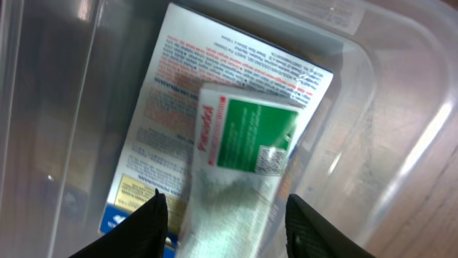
1. Find the gripper-frame vertical offset from the pointing axis to the container seen at [76, 44]. (Unit: inches) Answer in JSON. Positive means up.
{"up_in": 2.2}
2. In the photo, does the container seen at [76, 44] appear to the left of the hand? Answer in JSON.
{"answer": true}
3. I need the approach-axis distance from the fingertips to the container seen at [76, 44]. (Unit: inches) Answer in JSON.
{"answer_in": 4.5}
